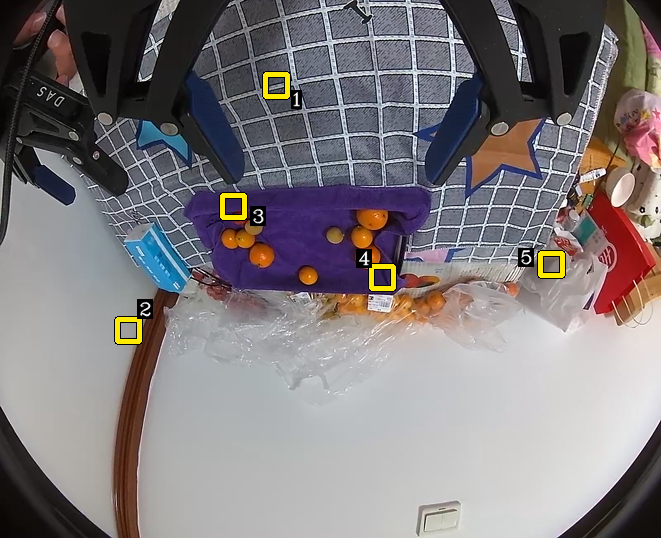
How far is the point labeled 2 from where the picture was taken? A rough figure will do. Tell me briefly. Estimated at 519 mm.
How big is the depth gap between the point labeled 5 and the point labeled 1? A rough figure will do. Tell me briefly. The point labeled 5 is 202 mm farther back.
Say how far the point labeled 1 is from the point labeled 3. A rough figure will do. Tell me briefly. It's about 179 mm.
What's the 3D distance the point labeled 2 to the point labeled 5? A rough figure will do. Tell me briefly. My estimate is 1109 mm.
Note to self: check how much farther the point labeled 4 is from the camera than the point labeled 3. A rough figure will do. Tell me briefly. Depth difference is 121 mm.
